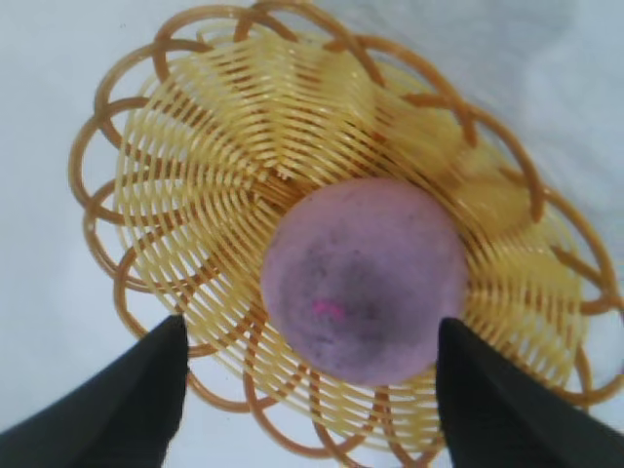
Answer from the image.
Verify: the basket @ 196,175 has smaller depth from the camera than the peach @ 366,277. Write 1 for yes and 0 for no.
0
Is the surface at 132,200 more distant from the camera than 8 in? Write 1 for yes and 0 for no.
0
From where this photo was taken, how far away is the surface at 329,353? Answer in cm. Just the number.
13.3
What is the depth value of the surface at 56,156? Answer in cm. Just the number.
20.2
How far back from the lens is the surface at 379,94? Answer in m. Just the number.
0.134
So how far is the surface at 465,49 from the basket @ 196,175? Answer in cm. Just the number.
9.6
